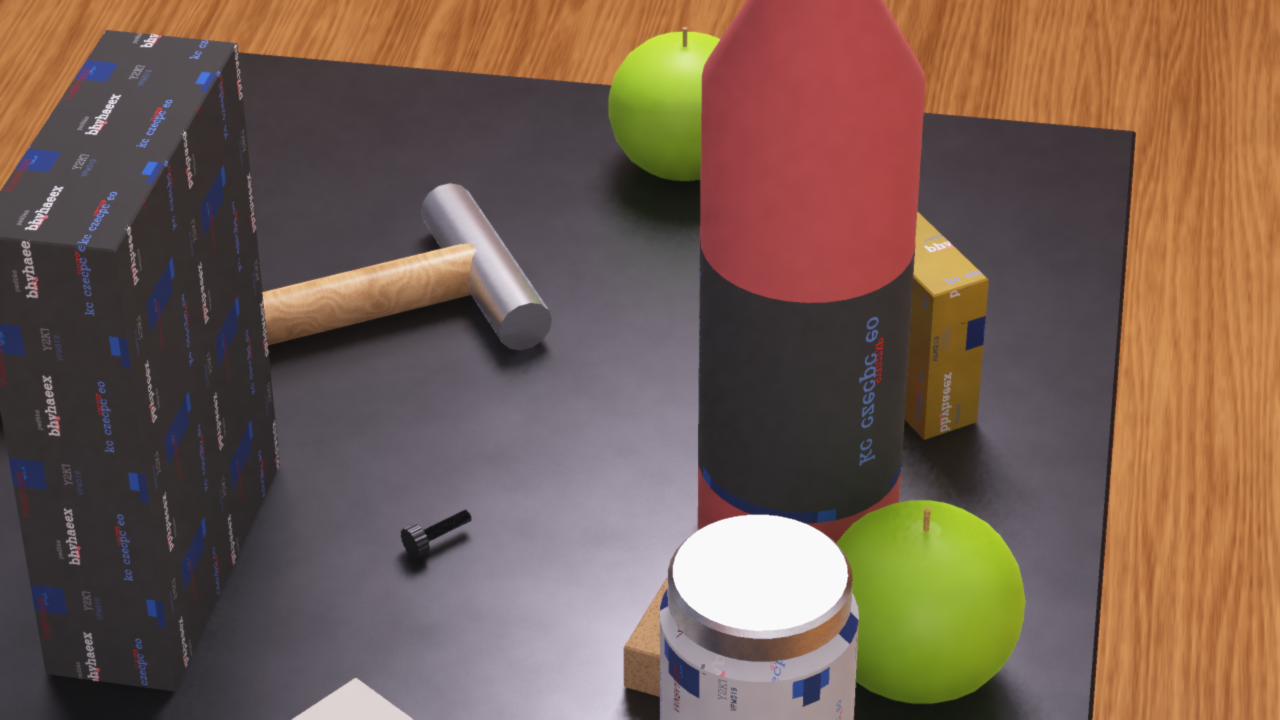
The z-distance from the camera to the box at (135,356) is 1.13 m.
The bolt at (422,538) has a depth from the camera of 1.29 m.
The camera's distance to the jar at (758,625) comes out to 1.03 m.
